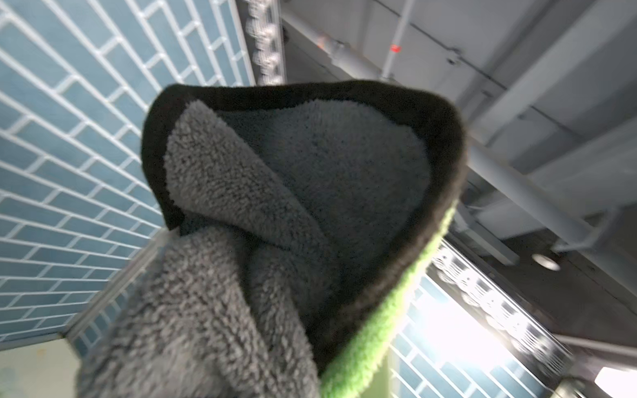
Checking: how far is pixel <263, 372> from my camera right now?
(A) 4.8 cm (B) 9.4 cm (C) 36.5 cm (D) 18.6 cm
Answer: A
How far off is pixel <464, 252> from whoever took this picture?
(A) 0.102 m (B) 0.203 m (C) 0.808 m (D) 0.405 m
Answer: C
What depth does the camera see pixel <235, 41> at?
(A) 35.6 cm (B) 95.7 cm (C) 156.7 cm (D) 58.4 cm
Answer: D
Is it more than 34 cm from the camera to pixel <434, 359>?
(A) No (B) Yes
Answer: B
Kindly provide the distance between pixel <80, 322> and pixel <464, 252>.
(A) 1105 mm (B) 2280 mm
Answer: A
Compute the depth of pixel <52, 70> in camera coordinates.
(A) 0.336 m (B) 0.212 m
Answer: A
